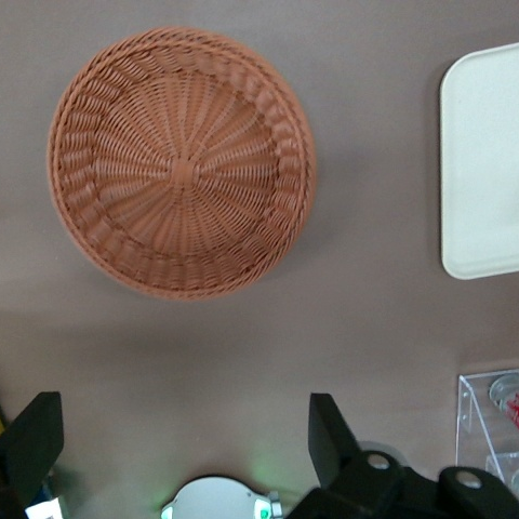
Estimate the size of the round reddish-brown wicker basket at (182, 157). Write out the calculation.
Physical span ≈ 28.5 cm
Edge pixels: (121, 42), (242, 286)
Span in the image = √((242 − 121)² + (286 − 42)²) = 272 px
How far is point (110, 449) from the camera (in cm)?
68.0
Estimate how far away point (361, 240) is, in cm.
53.1
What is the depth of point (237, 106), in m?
0.463
